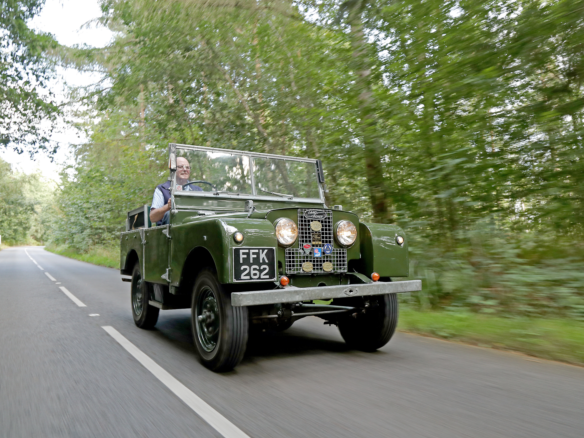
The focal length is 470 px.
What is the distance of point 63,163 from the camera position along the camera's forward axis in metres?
24.5

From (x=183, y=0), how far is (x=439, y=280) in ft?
31.2

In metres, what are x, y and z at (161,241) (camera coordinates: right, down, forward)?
(-1.52, 0.27, 5.50)

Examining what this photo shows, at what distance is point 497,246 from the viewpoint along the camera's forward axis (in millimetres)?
7592

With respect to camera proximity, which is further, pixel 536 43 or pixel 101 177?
pixel 101 177

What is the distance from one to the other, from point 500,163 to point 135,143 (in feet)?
52.6

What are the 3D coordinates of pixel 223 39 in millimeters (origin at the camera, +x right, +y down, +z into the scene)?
(-1911, -5043, 13260)

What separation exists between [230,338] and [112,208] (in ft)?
70.9

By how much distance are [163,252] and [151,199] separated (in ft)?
49.0

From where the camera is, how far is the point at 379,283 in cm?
443

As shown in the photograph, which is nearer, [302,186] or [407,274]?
[407,274]

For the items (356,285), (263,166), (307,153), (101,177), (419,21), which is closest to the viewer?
(356,285)

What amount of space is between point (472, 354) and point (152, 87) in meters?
13.5

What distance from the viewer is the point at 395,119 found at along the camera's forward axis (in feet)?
27.0

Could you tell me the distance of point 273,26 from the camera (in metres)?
12.0

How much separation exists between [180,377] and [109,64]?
672 inches

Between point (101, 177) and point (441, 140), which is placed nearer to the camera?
point (441, 140)

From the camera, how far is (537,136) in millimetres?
7011

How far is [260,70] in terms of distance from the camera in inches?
505

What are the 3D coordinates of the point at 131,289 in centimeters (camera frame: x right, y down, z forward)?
(-247, 108, 727)

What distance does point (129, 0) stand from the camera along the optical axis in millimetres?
12924

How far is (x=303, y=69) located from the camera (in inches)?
424

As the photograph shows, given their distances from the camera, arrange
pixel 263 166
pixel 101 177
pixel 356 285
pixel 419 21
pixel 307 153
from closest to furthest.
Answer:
pixel 356 285 < pixel 263 166 < pixel 419 21 < pixel 307 153 < pixel 101 177
